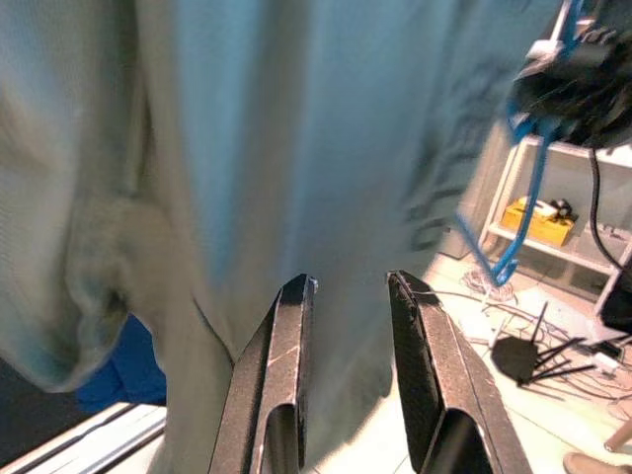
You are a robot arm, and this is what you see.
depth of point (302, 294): 90mm
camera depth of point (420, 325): 82mm
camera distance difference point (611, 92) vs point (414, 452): 108mm
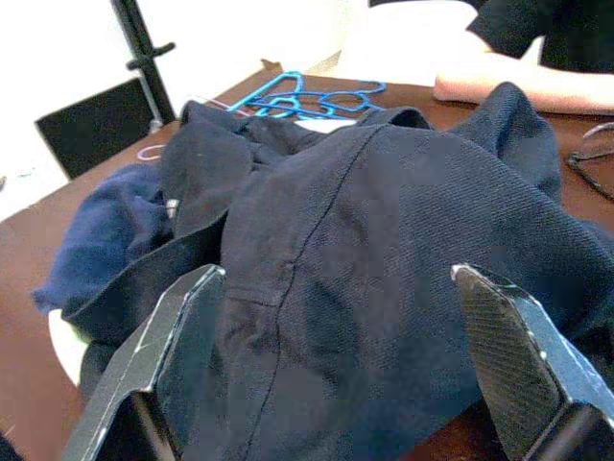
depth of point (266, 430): 164mm
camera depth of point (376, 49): 784mm
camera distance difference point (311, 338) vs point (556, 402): 98mm
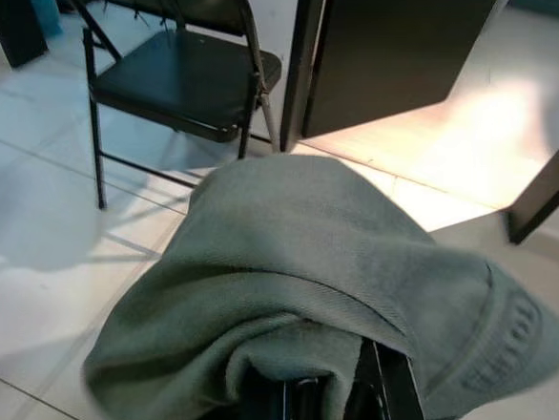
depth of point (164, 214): 1131mm
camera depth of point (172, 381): 92mm
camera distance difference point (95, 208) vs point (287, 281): 1041mm
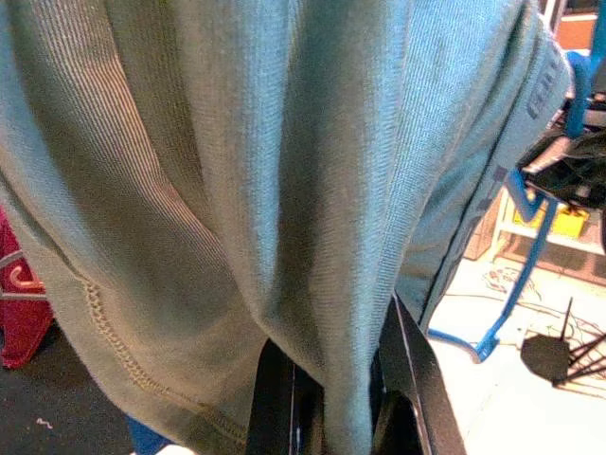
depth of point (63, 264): 86mm
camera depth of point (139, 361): 110mm
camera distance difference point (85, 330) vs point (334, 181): 41mm
